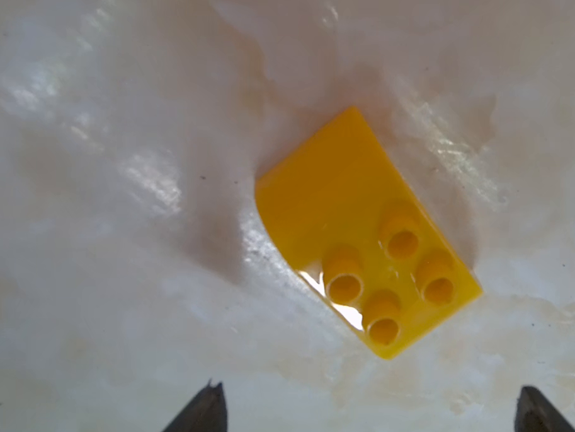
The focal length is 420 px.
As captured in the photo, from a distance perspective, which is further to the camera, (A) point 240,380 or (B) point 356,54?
(A) point 240,380

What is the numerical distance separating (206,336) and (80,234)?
4.3 centimetres

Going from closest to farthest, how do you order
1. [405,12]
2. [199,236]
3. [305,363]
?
[405,12]
[199,236]
[305,363]

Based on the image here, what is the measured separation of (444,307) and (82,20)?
0.327ft

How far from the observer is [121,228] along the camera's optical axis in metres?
0.116

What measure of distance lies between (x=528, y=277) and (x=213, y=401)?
3.82 inches

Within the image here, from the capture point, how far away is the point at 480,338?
13.7 centimetres

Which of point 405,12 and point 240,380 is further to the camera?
point 240,380

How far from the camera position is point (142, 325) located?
0.428 feet

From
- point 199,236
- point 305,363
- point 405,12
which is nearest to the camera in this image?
point 405,12

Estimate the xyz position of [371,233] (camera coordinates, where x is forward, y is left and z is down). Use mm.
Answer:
(95, -19, 4)

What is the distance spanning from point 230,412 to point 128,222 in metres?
0.069

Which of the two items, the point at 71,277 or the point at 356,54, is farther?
the point at 71,277

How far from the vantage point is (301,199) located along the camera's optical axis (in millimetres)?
97

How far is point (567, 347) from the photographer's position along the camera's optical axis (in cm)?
14.1

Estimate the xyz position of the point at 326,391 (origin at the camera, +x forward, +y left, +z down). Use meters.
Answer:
(0.146, -0.014, 0.053)

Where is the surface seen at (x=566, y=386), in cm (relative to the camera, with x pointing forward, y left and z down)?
(15.0, -10.6, 6.1)

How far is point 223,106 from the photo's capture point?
0.101 meters

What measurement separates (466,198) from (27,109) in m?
0.107

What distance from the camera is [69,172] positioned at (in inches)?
4.29

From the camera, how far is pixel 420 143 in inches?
4.13

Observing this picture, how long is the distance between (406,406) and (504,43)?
11.8 centimetres

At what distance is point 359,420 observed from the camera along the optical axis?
6.03 inches
